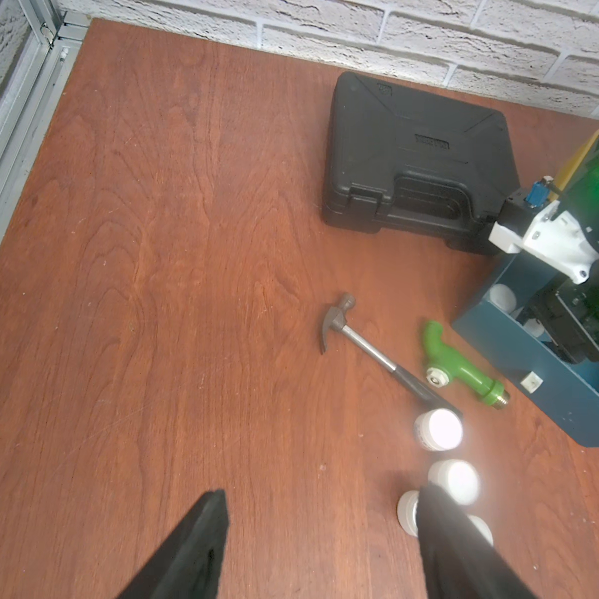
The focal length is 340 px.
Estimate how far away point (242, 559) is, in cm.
26.8
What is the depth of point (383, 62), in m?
0.54
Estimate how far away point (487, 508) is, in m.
0.32
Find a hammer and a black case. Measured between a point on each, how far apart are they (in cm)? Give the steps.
Hammer: at (334, 321), depth ≈ 34.3 cm
Black case: at (420, 163), depth ≈ 37.7 cm
Difference across the image ≈ 19.2 cm
Depth difference = 37.7 - 34.3 = 3.4 cm
Straight-line distance = sqrt(difference across the image^2 + depth difference^2) = sqrt(19.2^2 + 3.4^2) = 19.5 cm
